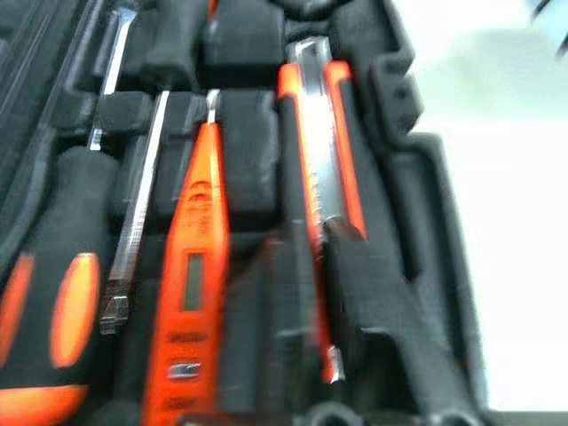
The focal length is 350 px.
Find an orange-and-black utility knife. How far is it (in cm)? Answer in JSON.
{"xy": [184, 358], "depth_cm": 8.2}
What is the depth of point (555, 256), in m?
0.113
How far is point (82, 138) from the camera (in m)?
0.116
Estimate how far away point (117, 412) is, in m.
0.072
